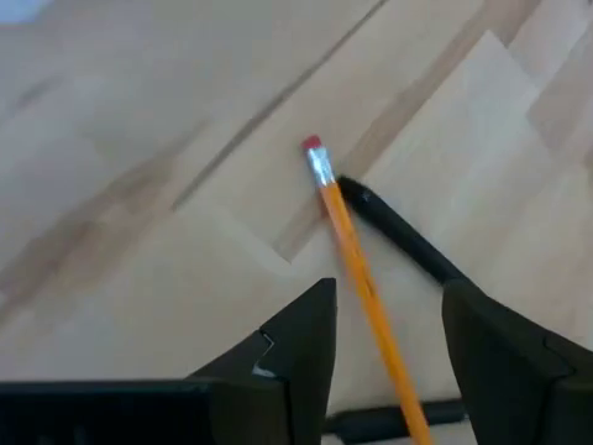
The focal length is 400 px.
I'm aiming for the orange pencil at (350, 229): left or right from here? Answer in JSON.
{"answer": "left"}

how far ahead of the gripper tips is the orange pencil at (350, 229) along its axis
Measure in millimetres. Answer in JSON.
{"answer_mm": 51}

